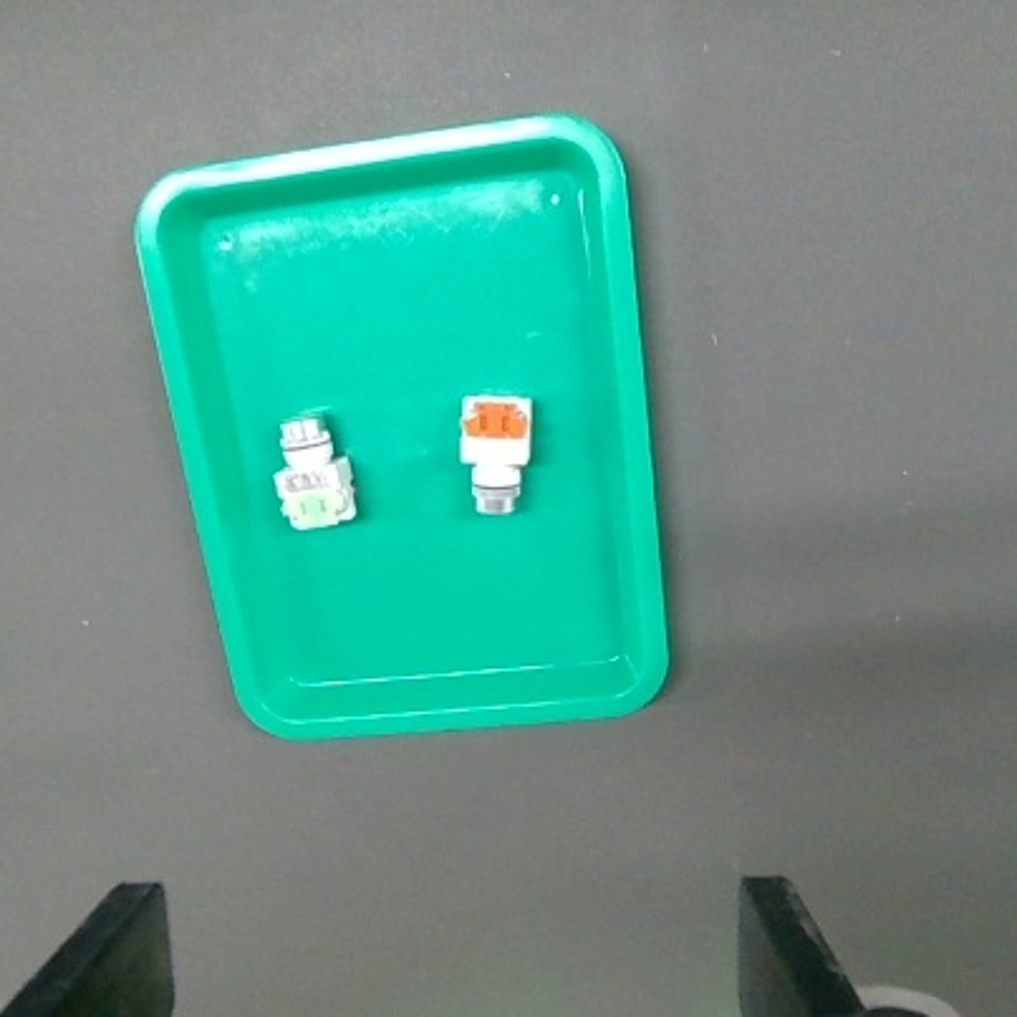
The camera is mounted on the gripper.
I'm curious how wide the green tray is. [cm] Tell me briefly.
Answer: Side to side, the width of the green tray is about 26.4 centimetres.
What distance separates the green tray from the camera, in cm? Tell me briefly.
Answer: In this image, the depth of the green tray is roughly 54.8 centimetres.
